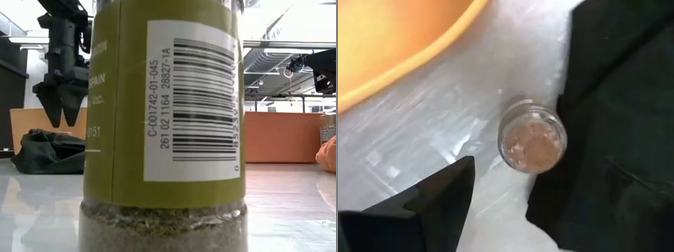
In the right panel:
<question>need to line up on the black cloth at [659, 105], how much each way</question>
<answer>right by 3.0 in, up by 0.8 in</answer>
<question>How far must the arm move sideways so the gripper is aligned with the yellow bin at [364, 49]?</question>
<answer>left by 4.9 in</answer>
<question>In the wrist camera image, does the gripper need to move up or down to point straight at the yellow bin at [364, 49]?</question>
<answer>up</answer>
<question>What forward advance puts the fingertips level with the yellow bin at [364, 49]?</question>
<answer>3.0 in</answer>
